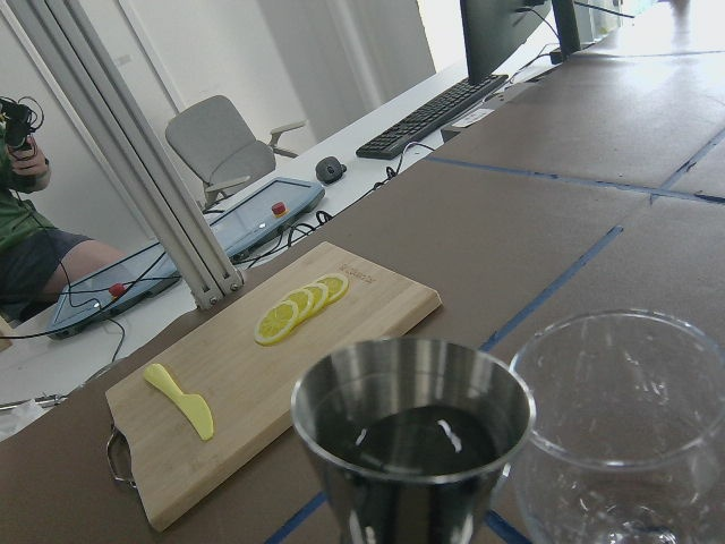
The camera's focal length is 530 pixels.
[INFO] pixel column 173, row 520 depth from viewpoint: 43.7 cm
[INFO] the steel measuring cup near column 414, row 425 distance from viewpoint: 20.3 cm
[INFO] camera depth of pixel column 486, row 294: 53.3 cm
[INFO] pixel column 470, row 512 z distance from camera: 17.5 cm
[INFO] range to pixel column 460, row 483: 16.8 cm
[INFO] pixel column 129, row 527 distance from lens: 45.4 cm
